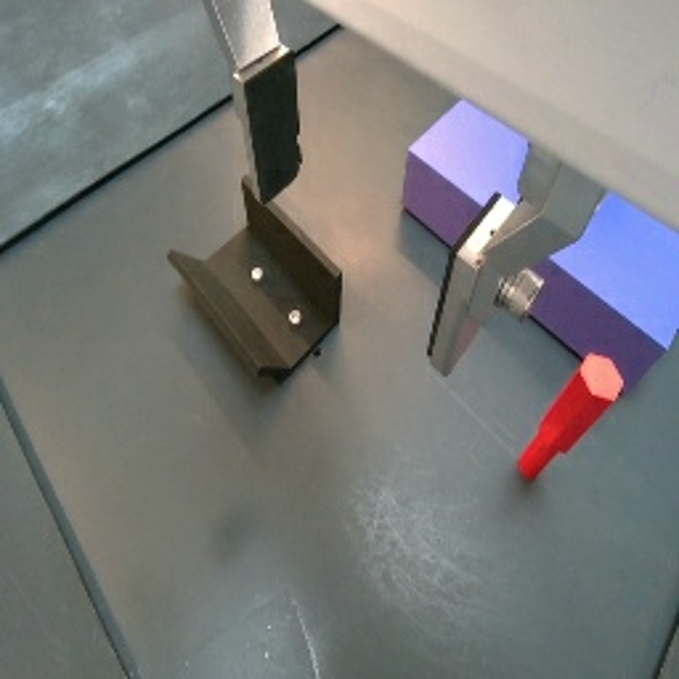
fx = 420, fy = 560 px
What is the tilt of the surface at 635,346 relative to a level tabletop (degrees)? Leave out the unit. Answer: 89
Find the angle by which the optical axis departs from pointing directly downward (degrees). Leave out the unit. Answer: 34
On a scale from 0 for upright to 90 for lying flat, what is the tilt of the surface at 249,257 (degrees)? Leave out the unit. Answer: 89
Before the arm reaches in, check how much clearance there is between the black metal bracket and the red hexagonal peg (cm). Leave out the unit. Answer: 15
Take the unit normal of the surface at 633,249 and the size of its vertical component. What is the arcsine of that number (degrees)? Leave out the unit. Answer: 90
